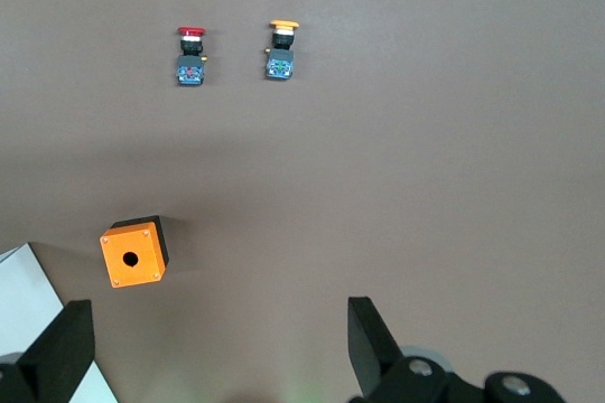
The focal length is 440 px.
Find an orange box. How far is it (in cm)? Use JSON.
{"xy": [132, 244], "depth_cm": 60.0}
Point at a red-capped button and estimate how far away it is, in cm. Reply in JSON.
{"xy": [187, 31], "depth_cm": 58.5}
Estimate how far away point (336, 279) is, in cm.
67.2
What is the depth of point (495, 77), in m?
0.62
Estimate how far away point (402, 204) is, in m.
0.65
